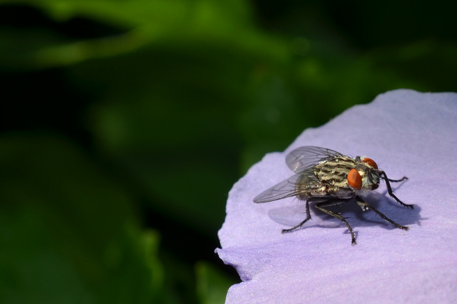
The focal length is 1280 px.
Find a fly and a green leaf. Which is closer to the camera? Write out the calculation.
Fly: pixel (331, 184), depth: about 10.2 cm
Green leaf: pixel (135, 11), depth: about 15.8 cm
Compare the depths: 10.2 < 15.8
Closer to the camera: fly
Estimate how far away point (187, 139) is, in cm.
16.6
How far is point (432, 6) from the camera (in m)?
0.194
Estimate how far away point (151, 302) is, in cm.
12.6
